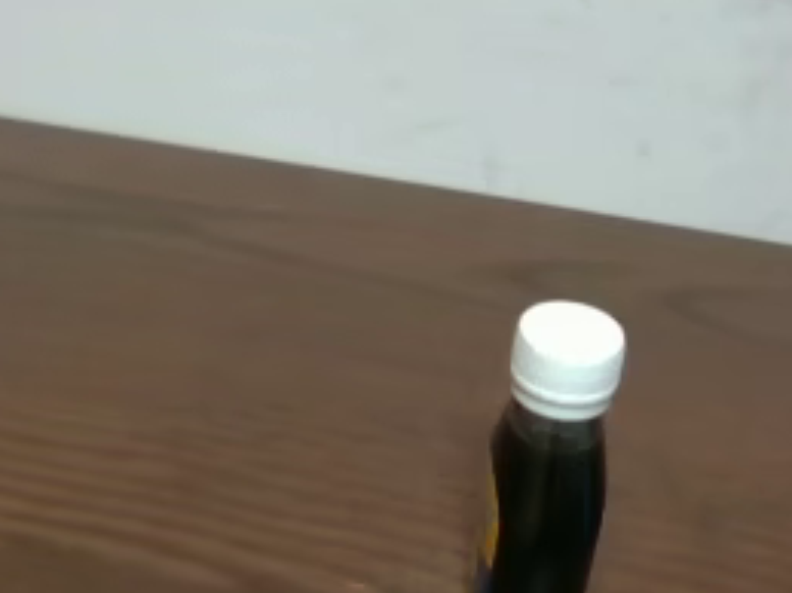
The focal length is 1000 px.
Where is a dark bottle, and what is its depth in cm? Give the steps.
Position in the image: (542, 548)
Endpoints: (491, 478), (603, 494)
Span in pixels = √((603 − 491)² + (494 − 478)²) = 113 px
True span ≈ 3.2 cm
Depth = focal length × true span / span in pixels = 1000 × 3.2 / 113 = 28.3 cm
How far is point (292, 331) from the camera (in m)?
0.46
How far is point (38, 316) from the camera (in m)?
0.44
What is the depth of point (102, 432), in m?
0.38
